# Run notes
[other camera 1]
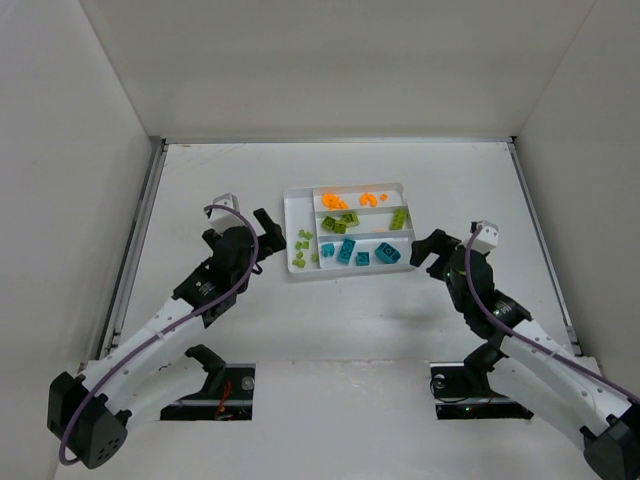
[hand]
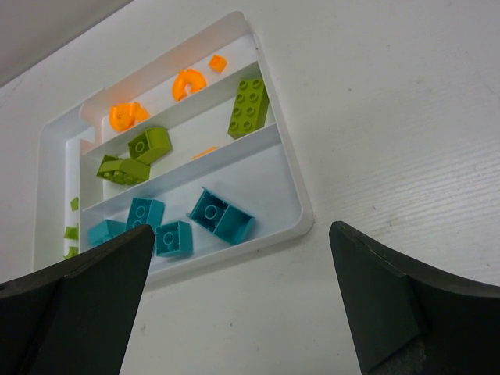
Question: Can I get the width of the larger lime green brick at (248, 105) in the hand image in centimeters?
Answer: approximately 3.6 centimeters

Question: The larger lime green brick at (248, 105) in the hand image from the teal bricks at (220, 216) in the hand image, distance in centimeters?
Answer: approximately 12.1 centimeters

